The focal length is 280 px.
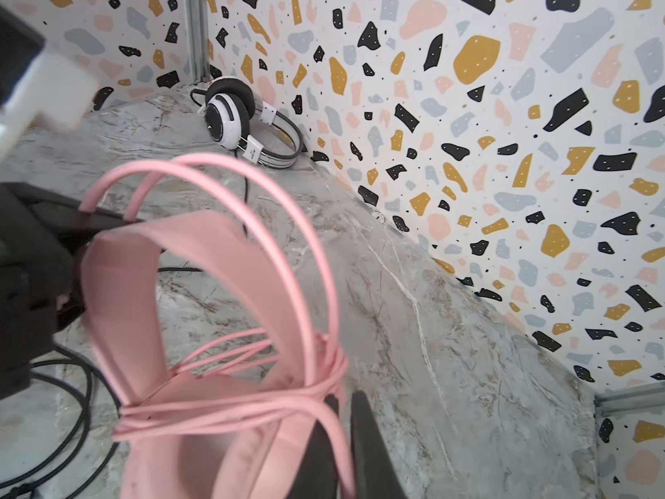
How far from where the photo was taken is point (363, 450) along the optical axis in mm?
68

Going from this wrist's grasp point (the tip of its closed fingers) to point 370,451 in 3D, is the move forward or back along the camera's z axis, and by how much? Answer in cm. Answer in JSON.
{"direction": "back", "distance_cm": 2.7}

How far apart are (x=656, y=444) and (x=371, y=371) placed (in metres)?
0.54

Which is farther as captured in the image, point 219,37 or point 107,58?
point 219,37

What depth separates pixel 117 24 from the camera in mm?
565

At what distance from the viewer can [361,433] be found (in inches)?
2.88

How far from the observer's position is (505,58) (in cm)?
39.5

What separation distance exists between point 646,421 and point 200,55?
1216 mm

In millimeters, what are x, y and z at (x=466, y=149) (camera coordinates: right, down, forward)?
(243, -169, 491)

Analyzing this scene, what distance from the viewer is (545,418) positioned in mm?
500

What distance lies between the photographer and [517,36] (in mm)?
375

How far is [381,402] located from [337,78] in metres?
0.56

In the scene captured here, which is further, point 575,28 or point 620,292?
point 620,292

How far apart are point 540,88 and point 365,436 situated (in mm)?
507

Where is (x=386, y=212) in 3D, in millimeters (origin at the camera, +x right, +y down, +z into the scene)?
(132, -84, 667)

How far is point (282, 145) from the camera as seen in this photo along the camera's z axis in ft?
2.23

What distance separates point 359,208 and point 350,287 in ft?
0.65

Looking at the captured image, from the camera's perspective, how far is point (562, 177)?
430mm

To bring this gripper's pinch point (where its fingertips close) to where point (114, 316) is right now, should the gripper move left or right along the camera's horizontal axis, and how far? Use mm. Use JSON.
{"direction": "left", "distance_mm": 141}

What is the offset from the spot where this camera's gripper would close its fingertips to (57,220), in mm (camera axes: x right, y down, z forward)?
(-142, -64, 53)

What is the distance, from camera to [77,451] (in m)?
0.32

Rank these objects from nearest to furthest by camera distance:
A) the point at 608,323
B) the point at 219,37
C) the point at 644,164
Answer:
the point at 644,164 < the point at 608,323 < the point at 219,37

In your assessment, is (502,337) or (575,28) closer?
(575,28)

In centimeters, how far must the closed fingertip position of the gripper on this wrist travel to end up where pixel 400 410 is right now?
40.0

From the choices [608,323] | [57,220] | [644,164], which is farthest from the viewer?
[608,323]

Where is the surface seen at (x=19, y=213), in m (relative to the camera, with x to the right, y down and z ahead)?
(-0.144, -0.016, 0.136)

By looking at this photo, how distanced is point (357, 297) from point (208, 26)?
682mm
